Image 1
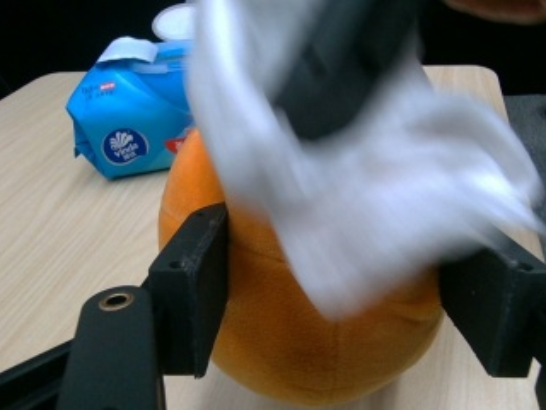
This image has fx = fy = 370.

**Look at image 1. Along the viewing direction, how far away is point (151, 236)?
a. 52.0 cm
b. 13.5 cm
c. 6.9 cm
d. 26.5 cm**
d.

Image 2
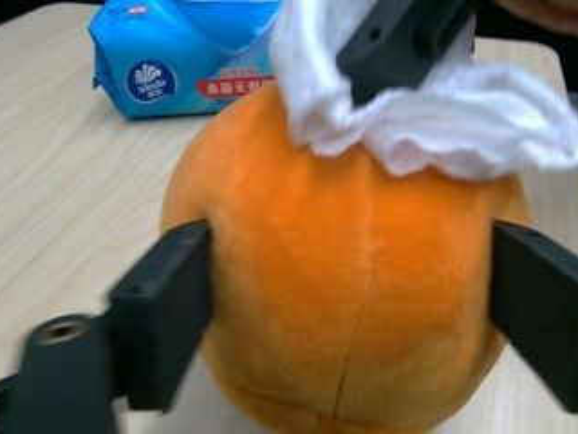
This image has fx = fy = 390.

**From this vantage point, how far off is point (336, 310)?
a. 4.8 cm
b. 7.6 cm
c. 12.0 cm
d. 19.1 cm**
b.

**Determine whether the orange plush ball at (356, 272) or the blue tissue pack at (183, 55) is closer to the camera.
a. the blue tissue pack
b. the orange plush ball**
b.

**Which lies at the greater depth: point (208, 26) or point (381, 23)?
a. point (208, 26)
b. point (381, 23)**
a.

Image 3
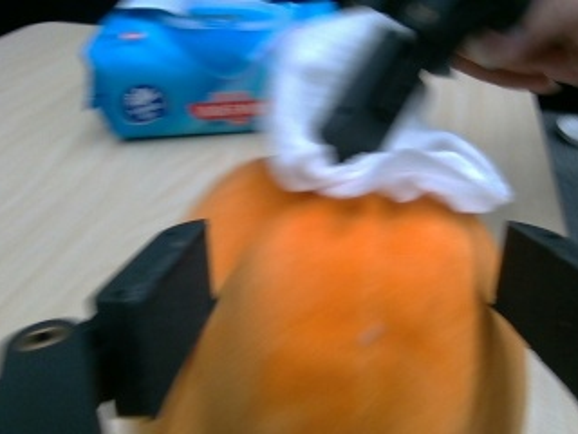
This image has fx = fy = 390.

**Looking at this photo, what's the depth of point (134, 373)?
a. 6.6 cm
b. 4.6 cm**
a.

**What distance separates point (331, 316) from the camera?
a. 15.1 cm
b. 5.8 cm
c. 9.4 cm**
c.

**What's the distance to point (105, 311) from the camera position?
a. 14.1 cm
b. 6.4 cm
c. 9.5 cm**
b.

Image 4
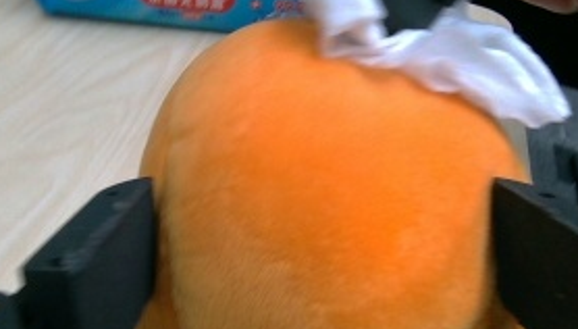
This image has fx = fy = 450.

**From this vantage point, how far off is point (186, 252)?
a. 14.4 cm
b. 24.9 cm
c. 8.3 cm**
c.

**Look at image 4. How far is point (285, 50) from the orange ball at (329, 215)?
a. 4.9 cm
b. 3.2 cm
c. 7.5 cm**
a.

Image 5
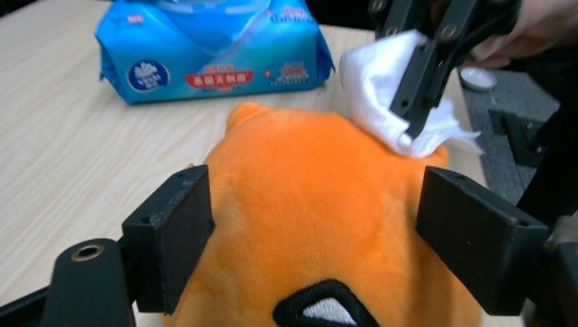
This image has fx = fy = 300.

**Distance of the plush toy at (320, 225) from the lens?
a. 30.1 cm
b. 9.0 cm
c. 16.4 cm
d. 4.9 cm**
b.

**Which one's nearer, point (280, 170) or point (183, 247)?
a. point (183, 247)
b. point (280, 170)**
a.

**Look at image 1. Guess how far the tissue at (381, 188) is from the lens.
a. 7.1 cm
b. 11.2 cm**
a.

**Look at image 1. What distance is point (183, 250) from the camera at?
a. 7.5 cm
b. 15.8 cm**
a.

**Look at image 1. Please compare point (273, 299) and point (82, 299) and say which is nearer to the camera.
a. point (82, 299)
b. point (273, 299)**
b.

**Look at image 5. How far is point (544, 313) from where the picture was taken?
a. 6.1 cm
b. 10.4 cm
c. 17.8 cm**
a.

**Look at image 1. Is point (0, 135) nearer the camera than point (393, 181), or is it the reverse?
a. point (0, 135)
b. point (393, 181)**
b.

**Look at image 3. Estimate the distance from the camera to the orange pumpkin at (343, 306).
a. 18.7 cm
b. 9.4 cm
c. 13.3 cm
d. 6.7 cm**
b.

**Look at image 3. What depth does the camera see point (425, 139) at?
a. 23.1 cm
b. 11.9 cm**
b.

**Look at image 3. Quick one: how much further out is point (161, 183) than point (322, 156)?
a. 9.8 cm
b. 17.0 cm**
b.

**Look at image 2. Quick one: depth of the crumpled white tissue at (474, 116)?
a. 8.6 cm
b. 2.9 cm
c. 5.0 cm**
a.

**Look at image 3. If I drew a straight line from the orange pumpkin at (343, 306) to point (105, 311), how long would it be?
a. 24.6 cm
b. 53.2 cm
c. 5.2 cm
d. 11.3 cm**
c.

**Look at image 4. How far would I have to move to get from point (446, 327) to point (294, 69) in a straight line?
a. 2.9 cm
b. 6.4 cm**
b.

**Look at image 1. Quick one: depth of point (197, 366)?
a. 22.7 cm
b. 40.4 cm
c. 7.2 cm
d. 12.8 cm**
c.

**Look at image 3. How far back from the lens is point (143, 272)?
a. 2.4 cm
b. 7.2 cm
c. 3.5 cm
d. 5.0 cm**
b.

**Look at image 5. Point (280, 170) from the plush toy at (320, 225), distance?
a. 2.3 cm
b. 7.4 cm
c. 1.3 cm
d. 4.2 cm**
a.

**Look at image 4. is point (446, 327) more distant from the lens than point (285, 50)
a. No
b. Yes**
a.

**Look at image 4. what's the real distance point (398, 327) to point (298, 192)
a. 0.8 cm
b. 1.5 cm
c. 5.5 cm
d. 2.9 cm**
d.

